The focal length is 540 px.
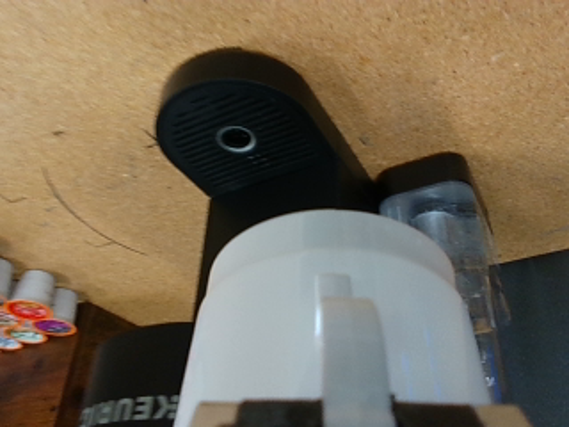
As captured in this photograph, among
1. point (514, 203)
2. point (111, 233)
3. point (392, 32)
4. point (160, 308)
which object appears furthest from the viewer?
point (160, 308)

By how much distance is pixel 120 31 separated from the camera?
357 millimetres

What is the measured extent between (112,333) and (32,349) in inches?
3.90

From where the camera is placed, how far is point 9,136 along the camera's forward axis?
44.3 cm

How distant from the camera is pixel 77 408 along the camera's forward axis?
639 millimetres

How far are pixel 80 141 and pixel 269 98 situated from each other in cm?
18.0

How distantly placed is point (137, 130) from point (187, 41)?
0.333ft

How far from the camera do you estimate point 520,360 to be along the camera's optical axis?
54.3 cm

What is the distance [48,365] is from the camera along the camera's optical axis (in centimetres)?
66.6

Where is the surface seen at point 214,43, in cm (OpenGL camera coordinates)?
(-5.3, 11.2, -36.3)

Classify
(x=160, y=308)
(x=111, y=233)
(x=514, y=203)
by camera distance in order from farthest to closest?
1. (x=160, y=308)
2. (x=111, y=233)
3. (x=514, y=203)

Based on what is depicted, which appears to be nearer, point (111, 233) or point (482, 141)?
point (482, 141)

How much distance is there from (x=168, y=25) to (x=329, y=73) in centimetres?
11.3

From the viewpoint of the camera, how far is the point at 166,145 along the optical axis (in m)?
0.402

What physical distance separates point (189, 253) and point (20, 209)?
17.0cm

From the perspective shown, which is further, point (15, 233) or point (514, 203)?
point (15, 233)

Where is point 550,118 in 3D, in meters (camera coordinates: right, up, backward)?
(0.194, 0.071, -0.415)

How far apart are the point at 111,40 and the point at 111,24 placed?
13mm

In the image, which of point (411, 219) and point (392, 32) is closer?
point (392, 32)

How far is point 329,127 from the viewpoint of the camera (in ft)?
1.332

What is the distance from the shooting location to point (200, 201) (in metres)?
0.512

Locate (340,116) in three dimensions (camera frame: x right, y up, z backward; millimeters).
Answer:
(36, 73, -416)

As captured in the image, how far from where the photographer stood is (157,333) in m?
0.252
